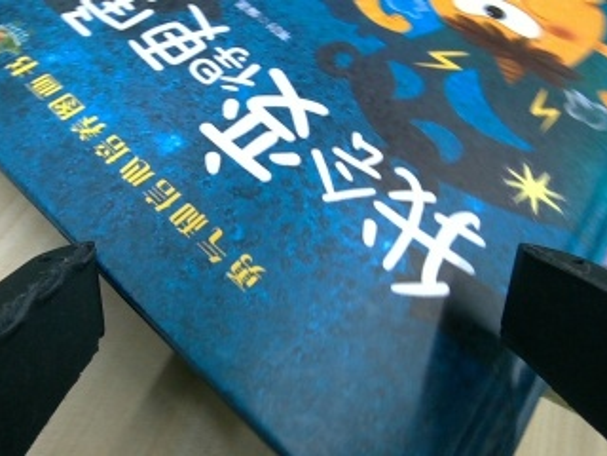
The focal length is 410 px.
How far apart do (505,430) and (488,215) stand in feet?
0.18

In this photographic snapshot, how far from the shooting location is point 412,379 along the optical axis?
0.294 ft

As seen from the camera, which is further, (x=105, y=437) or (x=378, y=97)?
(x=378, y=97)

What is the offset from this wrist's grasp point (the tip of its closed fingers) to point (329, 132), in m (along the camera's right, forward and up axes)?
(0.008, 0.010, 0.036)

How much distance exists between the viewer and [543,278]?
0.08 meters

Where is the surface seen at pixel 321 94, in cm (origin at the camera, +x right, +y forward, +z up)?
(0.6, 13.6, 4.4)

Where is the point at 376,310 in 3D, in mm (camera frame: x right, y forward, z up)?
(16, 95, -19)

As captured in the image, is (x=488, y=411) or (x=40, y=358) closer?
(x=40, y=358)

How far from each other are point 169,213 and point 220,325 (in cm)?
2.9

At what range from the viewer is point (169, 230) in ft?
0.30

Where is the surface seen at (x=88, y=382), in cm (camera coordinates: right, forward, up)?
(-6.2, 11.3, -4.5)

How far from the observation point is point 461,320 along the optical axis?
99mm

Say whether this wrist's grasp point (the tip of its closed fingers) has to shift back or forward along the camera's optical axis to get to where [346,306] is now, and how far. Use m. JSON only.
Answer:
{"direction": "back", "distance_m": 0.020}

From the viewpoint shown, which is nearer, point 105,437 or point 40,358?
point 40,358

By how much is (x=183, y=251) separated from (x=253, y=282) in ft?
0.06

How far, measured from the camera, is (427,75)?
158mm

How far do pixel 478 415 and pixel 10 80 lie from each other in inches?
5.60

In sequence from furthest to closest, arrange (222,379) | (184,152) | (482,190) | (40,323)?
(482,190) → (184,152) → (222,379) → (40,323)

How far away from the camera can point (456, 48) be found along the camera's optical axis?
17.3cm

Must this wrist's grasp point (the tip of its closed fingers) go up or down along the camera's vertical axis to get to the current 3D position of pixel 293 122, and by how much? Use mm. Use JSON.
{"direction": "up", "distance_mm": 39}

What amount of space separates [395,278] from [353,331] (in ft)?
0.06

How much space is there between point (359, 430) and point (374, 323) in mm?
22

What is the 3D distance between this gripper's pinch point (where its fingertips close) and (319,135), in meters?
0.04

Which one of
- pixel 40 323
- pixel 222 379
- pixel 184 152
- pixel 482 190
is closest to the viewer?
pixel 40 323

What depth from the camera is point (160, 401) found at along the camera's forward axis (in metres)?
0.12

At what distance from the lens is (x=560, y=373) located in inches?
3.21

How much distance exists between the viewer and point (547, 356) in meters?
0.08
